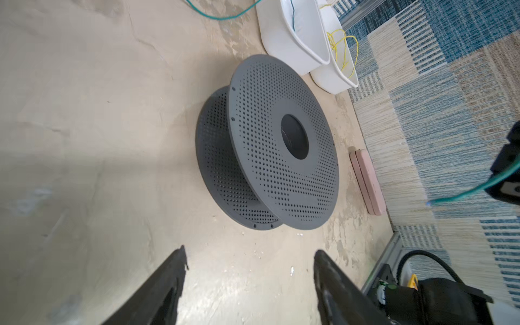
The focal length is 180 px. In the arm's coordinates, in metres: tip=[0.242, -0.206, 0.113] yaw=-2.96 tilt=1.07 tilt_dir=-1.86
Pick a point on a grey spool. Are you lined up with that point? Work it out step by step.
Grey spool: at (235, 199)
Going straight down, the gripper lands at: (176, 256)
Error right in the image ≈ 0.058 m
Error up in the image ≈ 0.054 m
Image right, in the arm's axes = (cos(yaw), sin(yaw)) = (cos(-2.96), sin(-2.96)) = (-0.984, -0.181)
Image up, in the arm's axes = (-sin(yaw), cos(yaw)) = (0.181, -0.984)
Move = error right × image right + error up × image up = 0.058 × (-0.984, -0.181) + 0.054 × (0.181, -0.984) = (-0.047, -0.064) m
New position = tip + move = (0.242, -0.206) + (-0.047, -0.064) = (0.195, -0.270) m
Length of the move = √((-0.047)² + (-0.064)²) = 0.079 m
Lined up (within 0.02 m)? 0.079 ≥ 0.02, so no
